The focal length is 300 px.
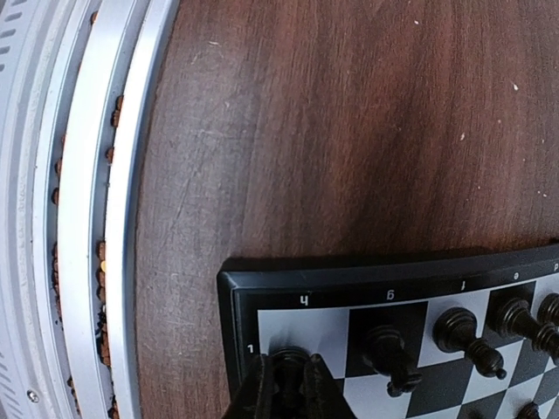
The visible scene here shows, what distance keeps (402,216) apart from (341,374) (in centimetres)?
6.8

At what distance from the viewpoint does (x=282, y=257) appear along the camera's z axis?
0.377 feet

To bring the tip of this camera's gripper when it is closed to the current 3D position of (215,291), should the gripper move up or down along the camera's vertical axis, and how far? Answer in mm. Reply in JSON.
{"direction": "up", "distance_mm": 20}

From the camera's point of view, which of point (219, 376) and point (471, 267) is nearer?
point (471, 267)

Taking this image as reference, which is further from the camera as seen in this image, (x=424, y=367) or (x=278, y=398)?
(x=424, y=367)

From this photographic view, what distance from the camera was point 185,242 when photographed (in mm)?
114

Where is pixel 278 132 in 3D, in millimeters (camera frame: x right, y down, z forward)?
(-2, -29, 111)

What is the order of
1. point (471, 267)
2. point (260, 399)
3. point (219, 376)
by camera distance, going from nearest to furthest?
point (260, 399)
point (471, 267)
point (219, 376)

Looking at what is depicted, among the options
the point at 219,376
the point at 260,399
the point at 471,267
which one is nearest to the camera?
the point at 260,399

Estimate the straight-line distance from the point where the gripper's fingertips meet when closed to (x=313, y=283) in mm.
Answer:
31

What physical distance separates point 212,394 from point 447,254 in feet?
0.41

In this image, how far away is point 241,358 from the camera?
0.10m

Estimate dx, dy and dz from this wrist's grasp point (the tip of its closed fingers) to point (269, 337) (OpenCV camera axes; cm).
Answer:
(-0.7, -0.7, 0.9)

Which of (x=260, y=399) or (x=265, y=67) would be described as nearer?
(x=260, y=399)

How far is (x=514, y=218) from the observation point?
11.5 centimetres

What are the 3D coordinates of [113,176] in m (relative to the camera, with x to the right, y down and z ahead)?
(-0.072, -0.013, 0.111)

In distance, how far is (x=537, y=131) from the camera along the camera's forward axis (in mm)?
111

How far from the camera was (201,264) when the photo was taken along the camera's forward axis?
0.12m

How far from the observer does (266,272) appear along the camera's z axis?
0.327ft

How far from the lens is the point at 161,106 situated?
0.11 meters

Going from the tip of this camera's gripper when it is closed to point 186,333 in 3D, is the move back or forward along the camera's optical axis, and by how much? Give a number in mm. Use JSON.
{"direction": "forward", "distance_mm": 26}

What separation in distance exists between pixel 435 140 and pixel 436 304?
0.07 metres

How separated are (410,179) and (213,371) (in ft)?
0.40

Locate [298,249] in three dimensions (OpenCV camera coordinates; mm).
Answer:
(6, 16, 115)

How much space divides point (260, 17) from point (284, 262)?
0.10m

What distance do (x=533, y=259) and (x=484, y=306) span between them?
0.03m

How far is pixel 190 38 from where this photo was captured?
0.11m
